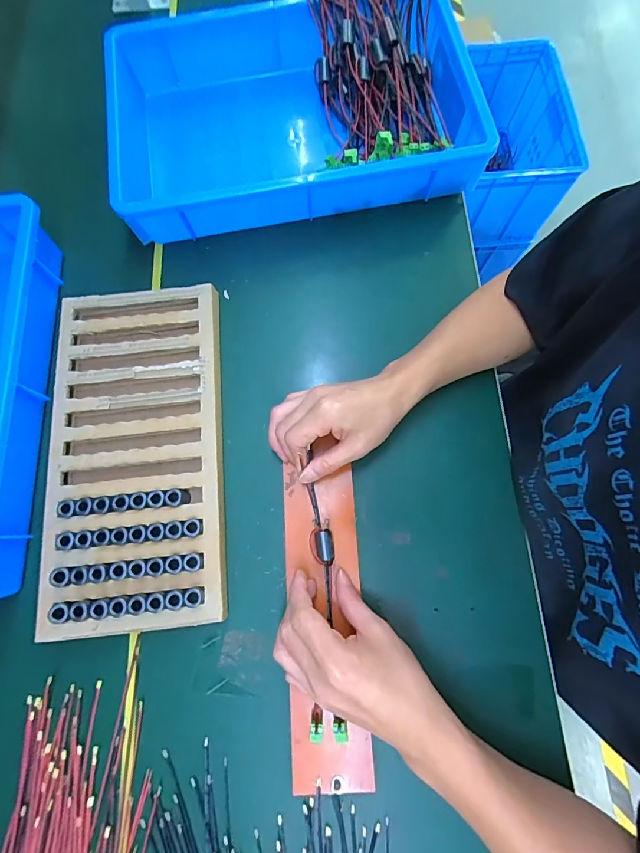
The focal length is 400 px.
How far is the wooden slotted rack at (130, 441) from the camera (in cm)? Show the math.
Edge pixels: (123, 294), (130, 634)
Actual size ≈ 36.4 cm
Apparent size = sqrt((130 - 123)^2 + (634 - 294)^2) = 340 px
Depth = focal length * actual size / apparent size = 400 * 36.4 / 340 = 42.8 cm
